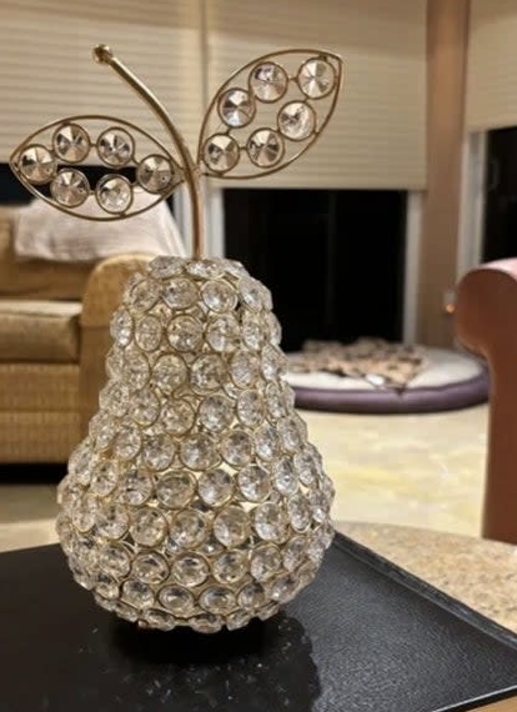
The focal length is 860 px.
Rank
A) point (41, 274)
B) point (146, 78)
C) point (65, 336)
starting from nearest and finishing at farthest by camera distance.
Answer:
point (65, 336) < point (41, 274) < point (146, 78)

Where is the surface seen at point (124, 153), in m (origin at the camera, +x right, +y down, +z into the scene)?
(-0.08, -0.12, 0.54)

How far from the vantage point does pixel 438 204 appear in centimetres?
445

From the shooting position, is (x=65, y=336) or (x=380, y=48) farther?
(x=380, y=48)

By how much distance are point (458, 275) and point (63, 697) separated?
13.6 feet

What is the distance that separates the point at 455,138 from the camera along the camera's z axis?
4397 mm

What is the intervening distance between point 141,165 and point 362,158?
150 inches

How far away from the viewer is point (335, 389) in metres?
3.33

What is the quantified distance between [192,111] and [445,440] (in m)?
1.92

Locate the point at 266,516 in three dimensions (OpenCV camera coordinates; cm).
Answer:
(0, 10, 51)

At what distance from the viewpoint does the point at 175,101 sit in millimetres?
3799

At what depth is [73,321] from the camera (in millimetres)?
2384

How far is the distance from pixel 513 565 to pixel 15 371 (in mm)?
1690

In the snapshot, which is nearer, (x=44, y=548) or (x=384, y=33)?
(x=44, y=548)

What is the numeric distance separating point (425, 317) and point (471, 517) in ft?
8.36

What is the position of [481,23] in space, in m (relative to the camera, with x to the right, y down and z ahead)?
(1.05, -1.56, 4.21)

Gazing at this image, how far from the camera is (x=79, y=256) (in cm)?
280

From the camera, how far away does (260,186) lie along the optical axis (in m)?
4.24

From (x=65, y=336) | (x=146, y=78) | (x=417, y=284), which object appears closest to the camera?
(x=65, y=336)

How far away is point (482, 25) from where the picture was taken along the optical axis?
13.8 feet

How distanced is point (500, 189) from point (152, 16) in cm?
186

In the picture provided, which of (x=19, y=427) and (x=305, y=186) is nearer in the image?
(x=19, y=427)

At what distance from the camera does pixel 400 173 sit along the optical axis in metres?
4.36
